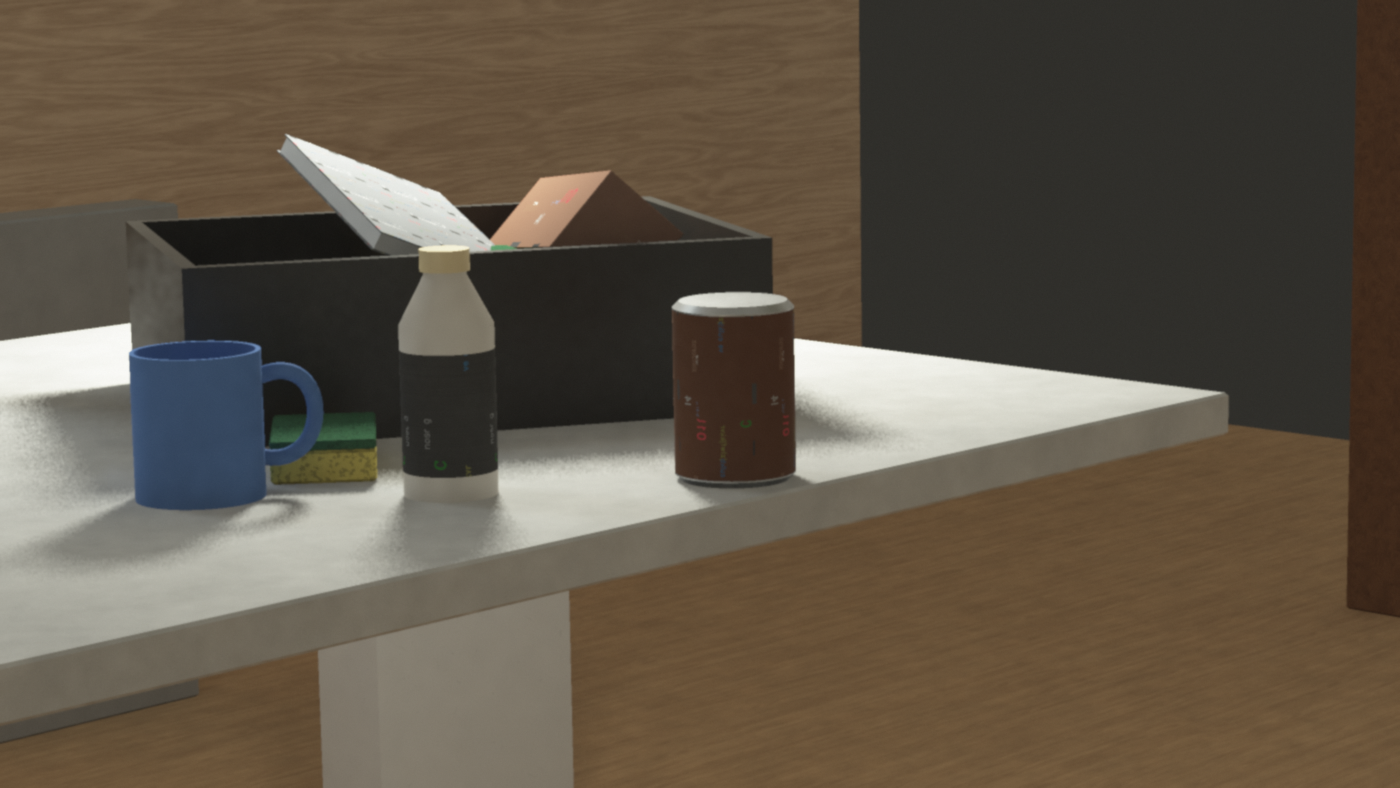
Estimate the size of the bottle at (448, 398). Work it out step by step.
Real size ≈ 15.1 cm
Edges: (444, 246), (451, 502)
Size in the image = √((451 − 444)² + (502 − 246)²) = 256 px
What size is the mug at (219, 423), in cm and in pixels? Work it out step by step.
Real size ≈ 11.5 cm
Edges: (132, 428), (322, 419)
Size in the image = √((322 − 132)² + (428 − 419)²) = 190 px
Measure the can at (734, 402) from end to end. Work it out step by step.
Real size ≈ 11.7 cm
Edges: (733, 293), (735, 488)
Size in the image = √((735 − 733)² + (488 − 293)²) = 195 px
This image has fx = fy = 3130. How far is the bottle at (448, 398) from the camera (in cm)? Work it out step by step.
Distance from the camera = focal length × real size / size in the image = 3130 × 15.1 / 256 = 184.6 cm
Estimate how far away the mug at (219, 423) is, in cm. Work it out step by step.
Distance from the camera = focal length × real size / size in the image = 3130 × 11.5 / 190 = 189.4 cm
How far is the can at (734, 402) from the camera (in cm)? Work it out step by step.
Distance from the camera = focal length × real size / size in the image = 3130 × 11.7 / 195 = 187.8 cm
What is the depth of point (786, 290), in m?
7.218
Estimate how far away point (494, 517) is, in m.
1.811
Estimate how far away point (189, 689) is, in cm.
490.2
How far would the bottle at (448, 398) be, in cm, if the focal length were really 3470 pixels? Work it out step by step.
Distance from the camera = focal length × real size / size in the image = 3470 × 15.1 / 256 = 204.7 cm
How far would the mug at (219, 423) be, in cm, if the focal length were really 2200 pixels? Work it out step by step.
Distance from the camera = focal length × real size / size in the image = 2200 × 11.5 / 190 = 133.2 cm
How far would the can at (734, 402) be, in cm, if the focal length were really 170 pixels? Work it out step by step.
Distance from the camera = focal length × real size / size in the image = 170 × 11.7 / 195 = 10.2 cm
